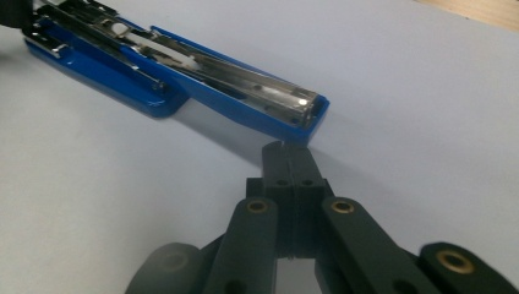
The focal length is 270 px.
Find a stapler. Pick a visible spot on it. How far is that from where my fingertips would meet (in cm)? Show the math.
Where the fingertips would meet: at (280, 162), depth ~ 11.2 cm
Stapler: at (153, 70), depth ~ 14.3 cm
Forward = object depth - fingertip depth = 14.3 - 11.2 = 3.1 cm
Right of the fingertips ~ -6.6 cm
Down from the fingertips ~ -4.8 cm
Straight-line distance = sqrt(forward**2 + right**2 + down**2) = sqrt(3.1**2 + (-6.6)**2 + (-4.8)**2) = 8.7 cm
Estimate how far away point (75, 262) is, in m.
0.117
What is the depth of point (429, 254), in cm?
5.5
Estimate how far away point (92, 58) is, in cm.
16.9
